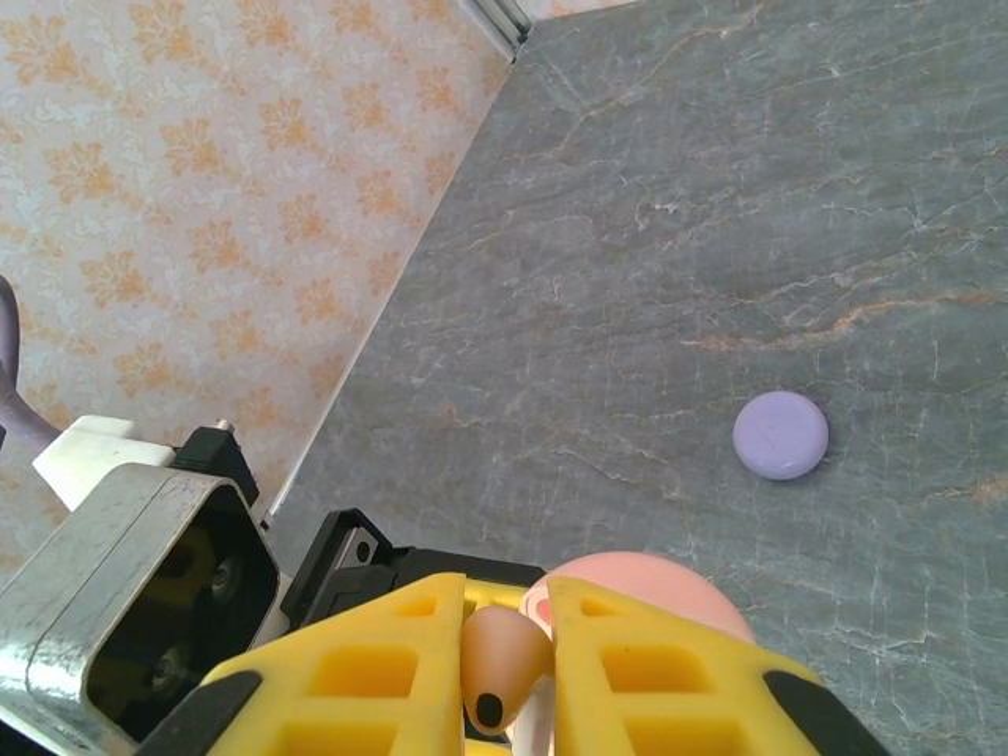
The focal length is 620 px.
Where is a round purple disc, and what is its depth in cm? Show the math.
Location: (781, 432)
Endpoints: (733, 435), (827, 435)
Apparent size = 827 − 733 = 94 px
Actual size ≈ 4.8 cm
Depth = focal length × actual size ÷ apparent size = 620 × 4.8 ÷ 94 = 31.7 cm
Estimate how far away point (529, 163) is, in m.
0.601
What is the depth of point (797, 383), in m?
0.356
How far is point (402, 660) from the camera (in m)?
0.070
